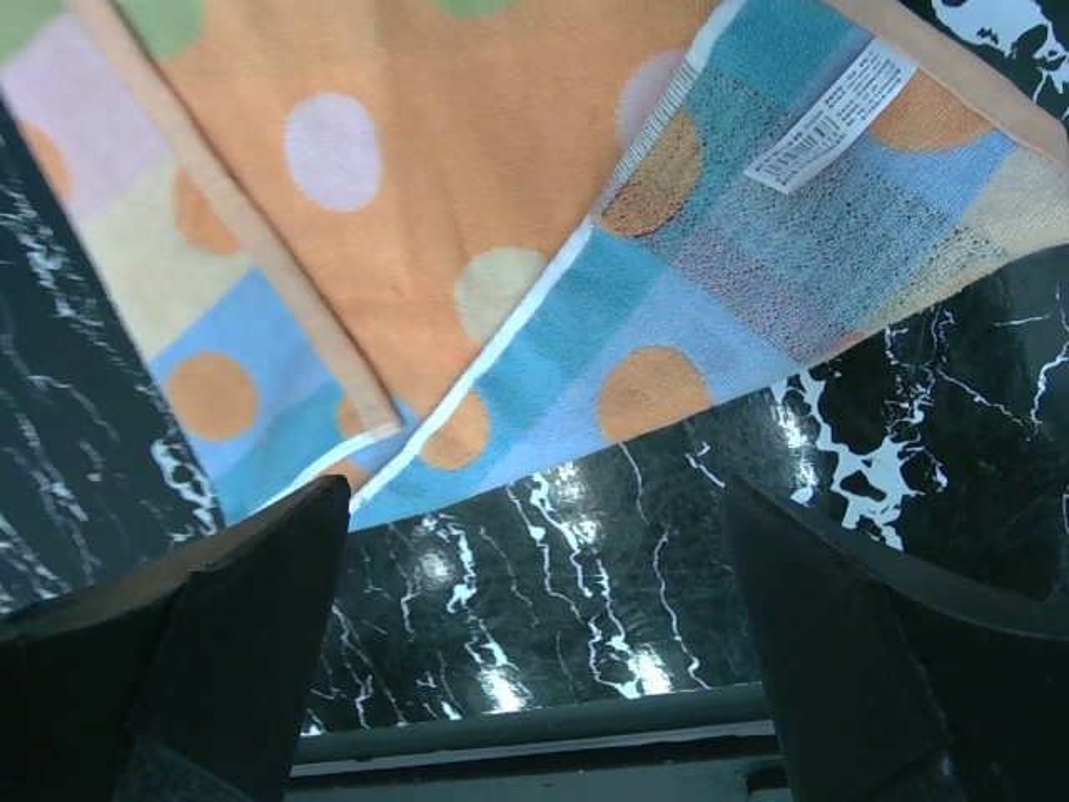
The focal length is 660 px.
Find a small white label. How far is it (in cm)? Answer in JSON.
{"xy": [830, 114], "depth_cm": 18.8}
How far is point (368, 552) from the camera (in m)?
0.333
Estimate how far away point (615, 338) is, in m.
0.249
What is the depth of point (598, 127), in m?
0.227
